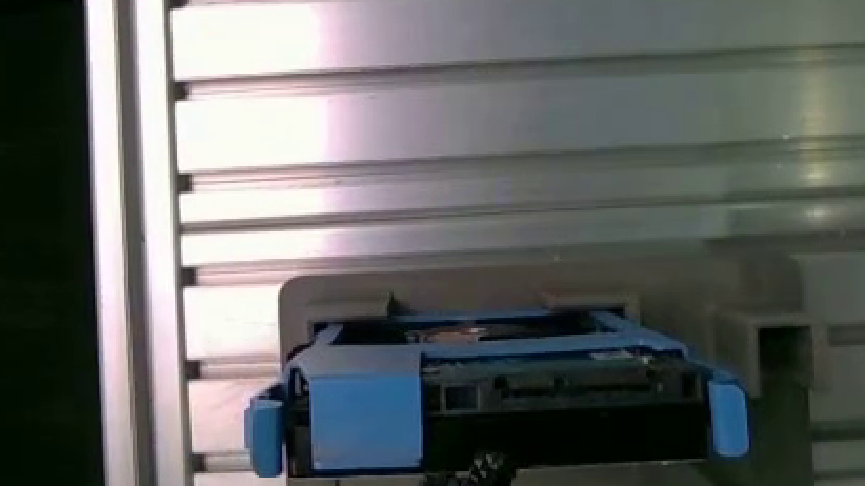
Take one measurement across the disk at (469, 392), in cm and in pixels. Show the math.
Real size ≈ 11.1 cm
Opposite edges: (254, 400), (740, 382)
Size in pixels = sqrt((740 - 254)^2 + (400 - 382)^2) = 486 px
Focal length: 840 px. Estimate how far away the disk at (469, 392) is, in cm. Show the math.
Distance = focal length * real size / size in pixels = 840 * 11.1 / 486 = 19.2 cm
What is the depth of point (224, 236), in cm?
35.4
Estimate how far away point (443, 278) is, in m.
0.34
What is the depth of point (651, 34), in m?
0.35
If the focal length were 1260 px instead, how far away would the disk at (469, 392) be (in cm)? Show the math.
Distance = focal length * real size / size in pixels = 1260 * 11.1 / 486 = 28.8 cm
